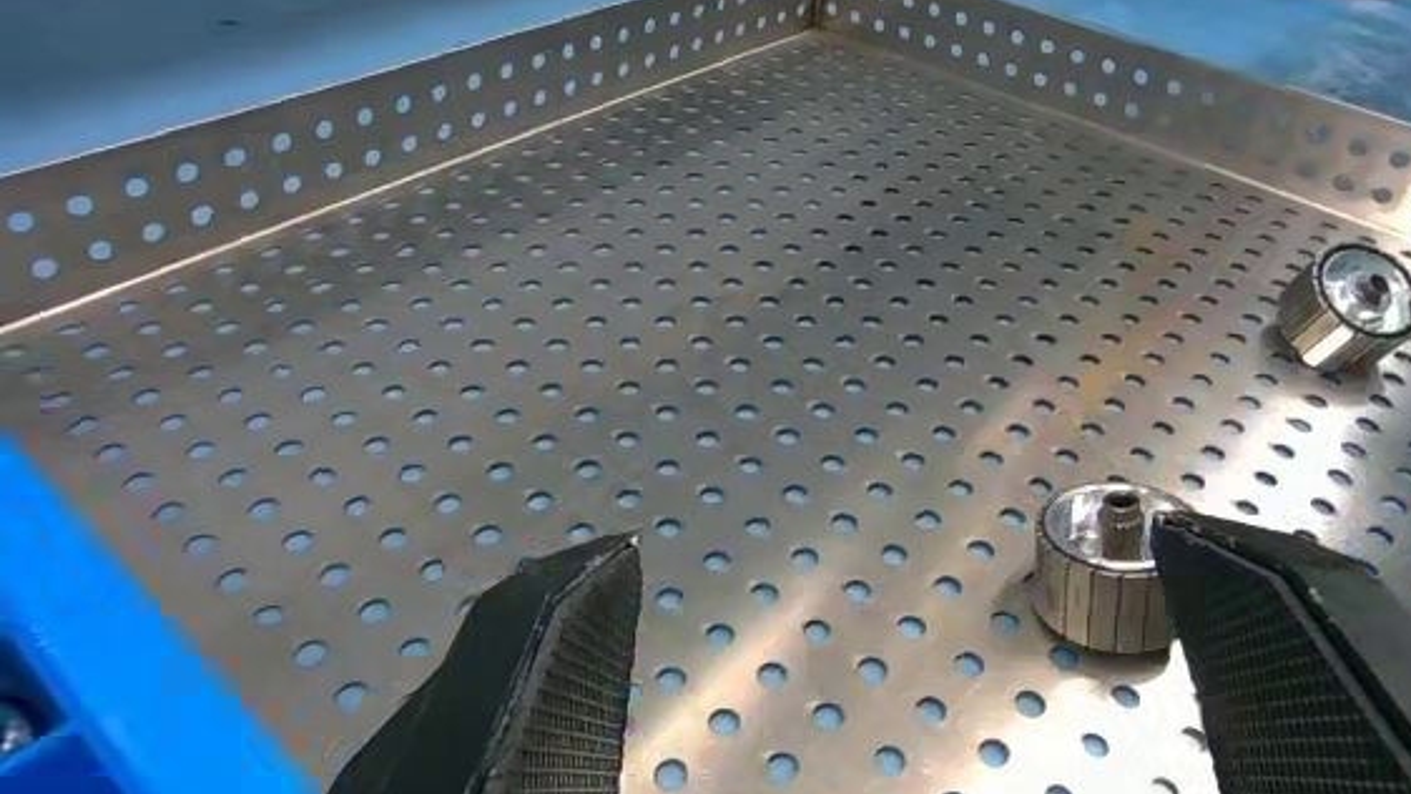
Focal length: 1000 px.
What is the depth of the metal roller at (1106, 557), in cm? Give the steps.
Actual span ≈ 3.8 cm
Edges: (1098, 648), (1114, 483)
Span in pixels = sqrt((1114 - 1098)^2 + (648 - 483)^2) = 166 px
Distance = focal length * actual span / span in pixels = 1000 * 3.8 / 166 = 22.9 cm
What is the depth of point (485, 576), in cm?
22.5
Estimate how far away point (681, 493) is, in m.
0.25
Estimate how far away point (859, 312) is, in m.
0.32
